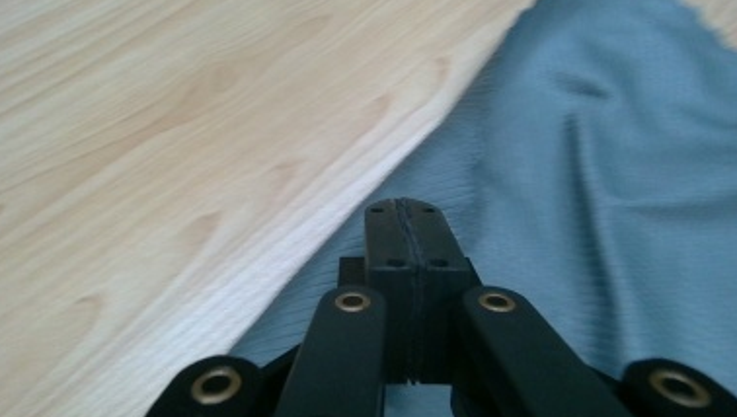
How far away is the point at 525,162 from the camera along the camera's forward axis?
0.527 feet

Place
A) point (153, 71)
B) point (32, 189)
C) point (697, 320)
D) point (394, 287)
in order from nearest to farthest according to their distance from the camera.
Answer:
point (394, 287) < point (697, 320) < point (32, 189) < point (153, 71)

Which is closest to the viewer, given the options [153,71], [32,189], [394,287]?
[394,287]

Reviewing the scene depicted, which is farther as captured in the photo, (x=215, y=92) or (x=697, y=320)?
(x=215, y=92)

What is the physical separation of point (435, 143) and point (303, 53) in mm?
79

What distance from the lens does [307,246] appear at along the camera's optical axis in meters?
0.151

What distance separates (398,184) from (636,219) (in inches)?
3.26

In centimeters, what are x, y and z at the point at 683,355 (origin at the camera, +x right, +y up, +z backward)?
(9.2, -4.3, -12.6)

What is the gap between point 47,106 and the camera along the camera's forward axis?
18.8cm

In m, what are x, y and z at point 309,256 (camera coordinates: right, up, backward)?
(-0.021, -0.017, -0.149)

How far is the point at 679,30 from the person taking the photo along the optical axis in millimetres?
185

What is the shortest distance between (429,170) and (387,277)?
7.4cm

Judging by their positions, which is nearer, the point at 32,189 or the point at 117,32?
the point at 32,189

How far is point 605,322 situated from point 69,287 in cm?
18.2

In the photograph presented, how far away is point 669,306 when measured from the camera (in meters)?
0.135

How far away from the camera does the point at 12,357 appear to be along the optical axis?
0.139 metres

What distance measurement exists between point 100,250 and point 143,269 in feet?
0.067

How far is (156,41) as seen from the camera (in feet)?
0.661

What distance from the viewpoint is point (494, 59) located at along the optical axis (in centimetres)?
18.4

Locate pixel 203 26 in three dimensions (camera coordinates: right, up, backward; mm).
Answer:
(-81, 90, -205)

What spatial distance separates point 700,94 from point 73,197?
0.833 ft

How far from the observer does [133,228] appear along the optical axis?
15.8cm
